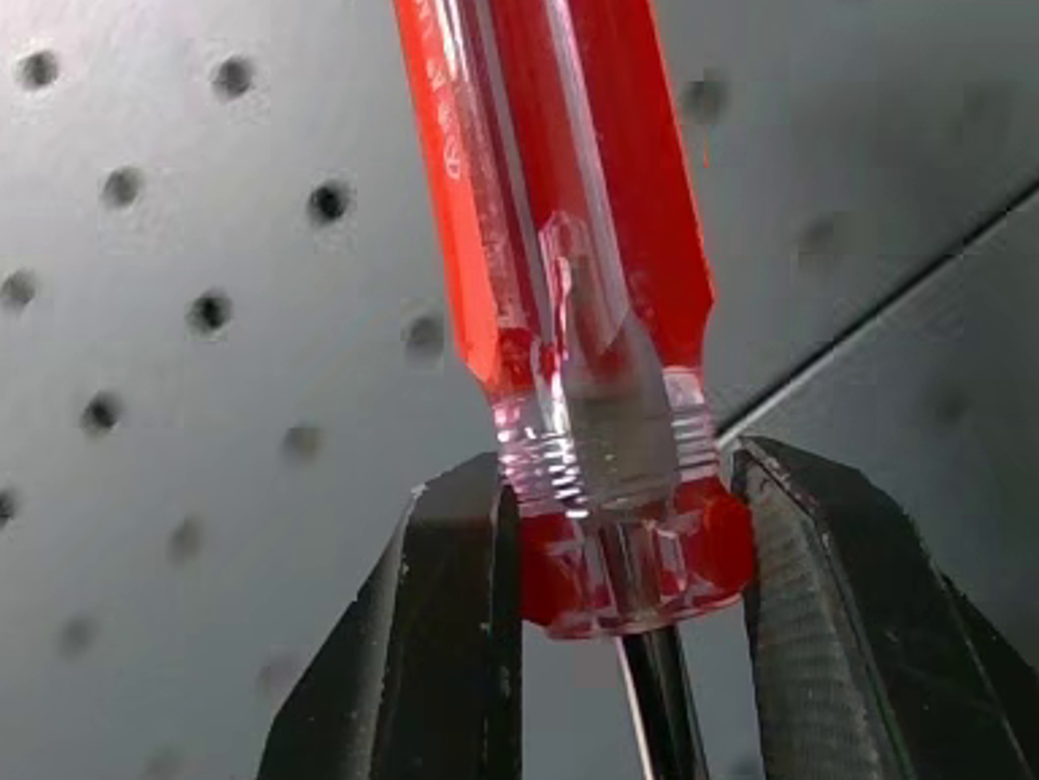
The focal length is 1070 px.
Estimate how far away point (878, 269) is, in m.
0.153
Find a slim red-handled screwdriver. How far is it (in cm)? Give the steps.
Position in the image: (526, 25)
Opposite edges: (488, 396), (698, 357)
Apparent span = √((698 - 488)² + (396 - 357)²) = 214 px
Physical span ≈ 1.9 cm
Depth = focal length × physical span / apparent span = 1070 × 1.9 / 214 = 9.5 cm
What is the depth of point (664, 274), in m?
0.095
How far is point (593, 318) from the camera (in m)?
0.094
